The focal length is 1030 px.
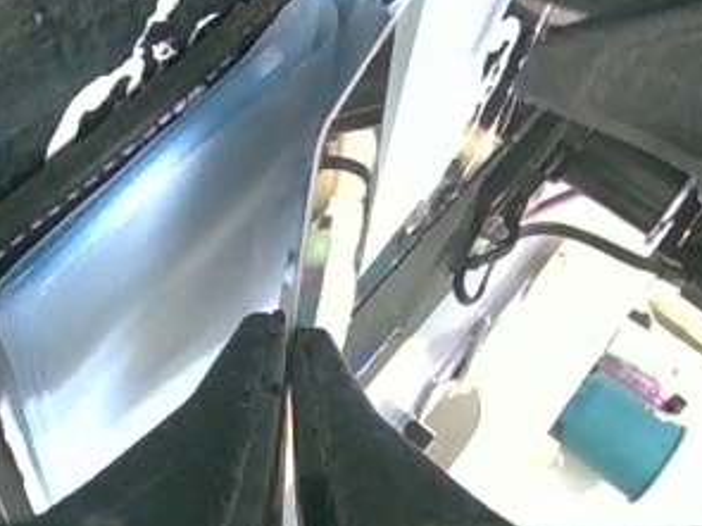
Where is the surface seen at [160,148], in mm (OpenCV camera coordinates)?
(-25, -15, 131)

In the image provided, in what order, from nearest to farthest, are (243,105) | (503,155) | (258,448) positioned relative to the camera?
(258,448)
(243,105)
(503,155)

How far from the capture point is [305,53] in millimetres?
149

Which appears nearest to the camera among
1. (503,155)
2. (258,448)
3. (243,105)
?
(258,448)

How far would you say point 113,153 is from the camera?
0.124m

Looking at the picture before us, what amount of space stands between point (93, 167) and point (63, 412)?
46 mm

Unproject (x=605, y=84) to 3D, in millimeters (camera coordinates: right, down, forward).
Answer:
(49, -35, 201)

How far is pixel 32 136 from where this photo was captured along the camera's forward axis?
0.371 feet

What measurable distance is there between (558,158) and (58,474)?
0.371 metres

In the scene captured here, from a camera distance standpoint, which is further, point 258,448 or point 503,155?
point 503,155

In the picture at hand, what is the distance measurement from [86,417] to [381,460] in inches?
3.15

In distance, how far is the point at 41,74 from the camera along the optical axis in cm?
10.7

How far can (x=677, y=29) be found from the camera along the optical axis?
0.193 meters

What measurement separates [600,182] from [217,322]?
0.345 meters

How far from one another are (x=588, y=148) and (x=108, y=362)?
372 mm

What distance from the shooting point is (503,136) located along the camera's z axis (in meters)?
0.399

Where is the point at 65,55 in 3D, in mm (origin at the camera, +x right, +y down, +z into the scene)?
(-31, -22, 109)

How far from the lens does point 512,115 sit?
38.8 cm

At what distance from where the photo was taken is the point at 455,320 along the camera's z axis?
643mm

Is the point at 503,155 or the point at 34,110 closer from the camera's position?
the point at 34,110

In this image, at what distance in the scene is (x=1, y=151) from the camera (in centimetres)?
11.0

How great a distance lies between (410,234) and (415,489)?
276 millimetres
